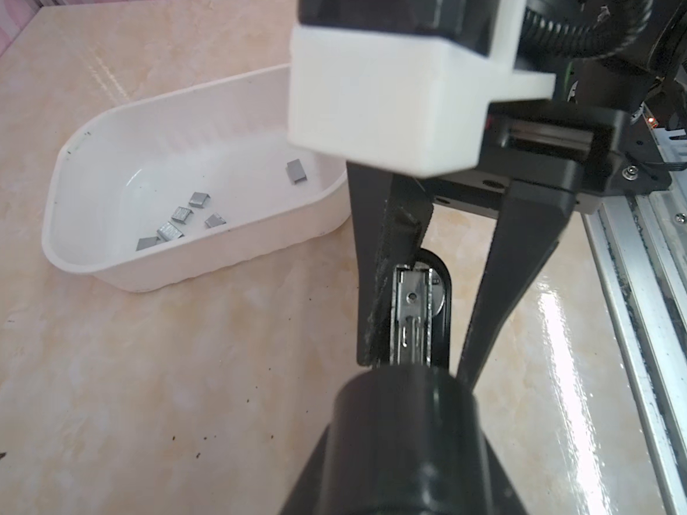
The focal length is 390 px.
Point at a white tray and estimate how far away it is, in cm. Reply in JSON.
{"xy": [218, 259], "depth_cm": 32.1}
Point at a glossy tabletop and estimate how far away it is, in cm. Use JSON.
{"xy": [98, 416], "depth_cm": 28.5}
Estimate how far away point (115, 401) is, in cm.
28.9
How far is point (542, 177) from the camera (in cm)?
12.1
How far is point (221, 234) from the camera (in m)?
0.286
